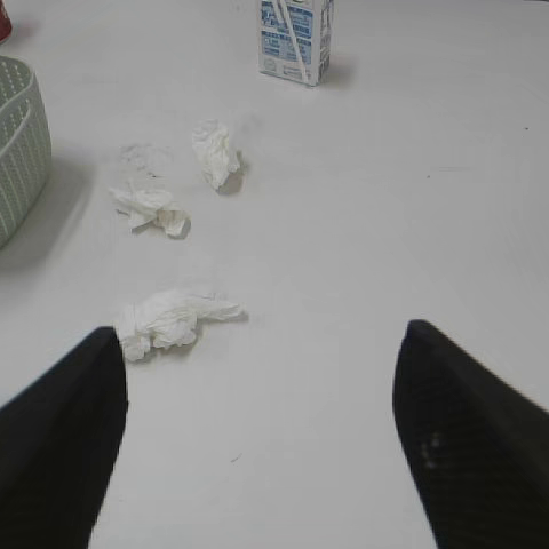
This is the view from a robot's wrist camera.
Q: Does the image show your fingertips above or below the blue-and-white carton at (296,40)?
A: below
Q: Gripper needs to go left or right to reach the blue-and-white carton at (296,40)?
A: right
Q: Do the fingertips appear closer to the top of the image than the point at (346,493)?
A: yes
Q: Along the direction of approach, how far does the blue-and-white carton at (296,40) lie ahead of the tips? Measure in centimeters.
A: 44.0
